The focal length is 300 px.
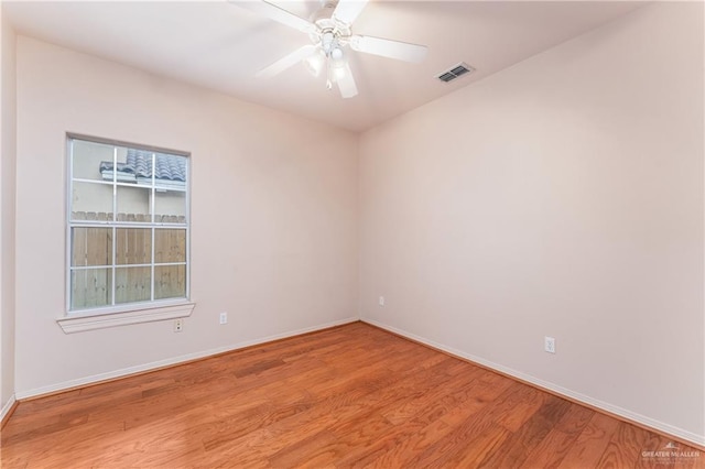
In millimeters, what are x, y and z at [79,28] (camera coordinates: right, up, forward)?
(-1940, 1470, 2109)

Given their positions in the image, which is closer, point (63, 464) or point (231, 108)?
point (63, 464)

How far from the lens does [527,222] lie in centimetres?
250

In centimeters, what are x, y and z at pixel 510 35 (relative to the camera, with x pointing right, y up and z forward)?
(117, 147, 220)

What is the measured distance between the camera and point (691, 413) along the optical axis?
1.77m

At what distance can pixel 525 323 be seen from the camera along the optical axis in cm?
251

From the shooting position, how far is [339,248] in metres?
4.04

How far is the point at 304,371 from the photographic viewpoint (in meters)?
2.67

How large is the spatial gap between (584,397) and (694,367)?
0.67 m

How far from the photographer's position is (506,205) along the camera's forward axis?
104 inches

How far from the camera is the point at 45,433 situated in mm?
1828

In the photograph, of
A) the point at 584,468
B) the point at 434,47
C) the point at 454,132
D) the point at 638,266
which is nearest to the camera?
the point at 584,468

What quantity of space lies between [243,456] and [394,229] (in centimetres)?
270

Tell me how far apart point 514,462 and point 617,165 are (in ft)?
6.56

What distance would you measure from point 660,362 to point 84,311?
13.7 ft

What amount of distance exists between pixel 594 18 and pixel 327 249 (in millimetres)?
3209

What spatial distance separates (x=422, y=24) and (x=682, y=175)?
190cm

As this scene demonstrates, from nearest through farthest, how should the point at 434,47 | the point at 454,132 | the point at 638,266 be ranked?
the point at 638,266 → the point at 434,47 → the point at 454,132

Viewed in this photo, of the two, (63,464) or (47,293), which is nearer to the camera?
(63,464)

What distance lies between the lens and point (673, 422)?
1.82 meters

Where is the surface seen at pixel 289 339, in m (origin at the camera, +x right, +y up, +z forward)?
(-0.74, -1.23, 3.46)

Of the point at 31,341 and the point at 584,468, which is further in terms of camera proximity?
the point at 31,341

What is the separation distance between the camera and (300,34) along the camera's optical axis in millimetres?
2186
